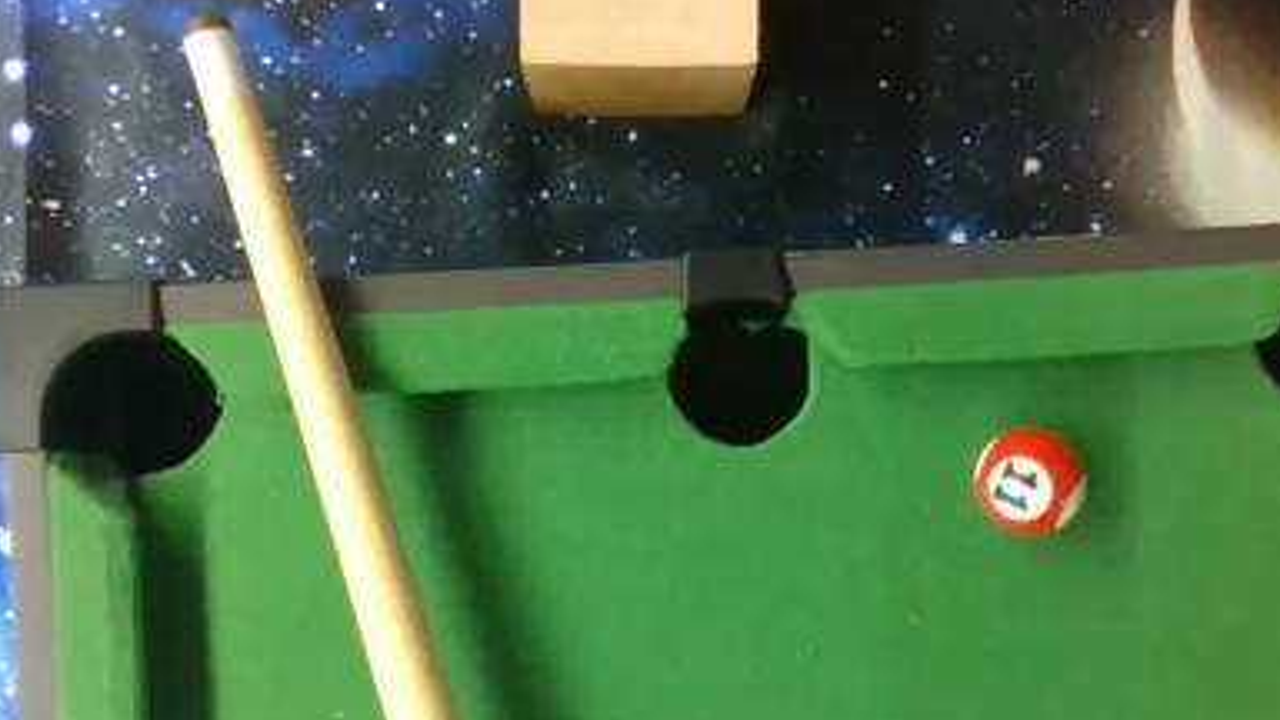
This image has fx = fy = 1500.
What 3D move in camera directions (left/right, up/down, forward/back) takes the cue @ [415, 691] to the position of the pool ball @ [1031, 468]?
13.9 cm right; 4.9 cm up; 0.8 cm forward

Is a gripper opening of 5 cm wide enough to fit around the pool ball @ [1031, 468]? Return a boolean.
true

